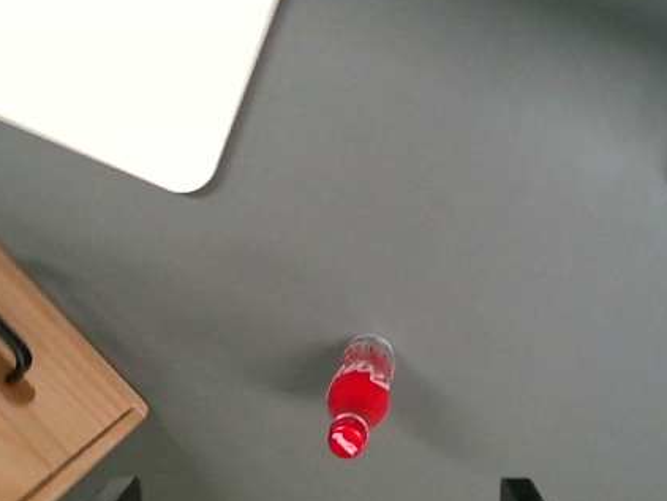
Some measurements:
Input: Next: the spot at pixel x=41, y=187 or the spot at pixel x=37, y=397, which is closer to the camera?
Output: The spot at pixel x=37, y=397.
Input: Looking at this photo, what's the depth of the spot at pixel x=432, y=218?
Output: Roughly 23.3 inches.
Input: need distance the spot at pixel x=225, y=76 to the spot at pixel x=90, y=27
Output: Roughly 5.5 inches.
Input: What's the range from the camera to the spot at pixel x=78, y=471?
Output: Roughly 20.3 inches.
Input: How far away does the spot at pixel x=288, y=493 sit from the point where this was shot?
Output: Roughly 25.9 inches.
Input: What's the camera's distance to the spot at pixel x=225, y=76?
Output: Roughly 23.3 inches.
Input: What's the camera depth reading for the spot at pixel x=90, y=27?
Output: Roughly 23.6 inches.
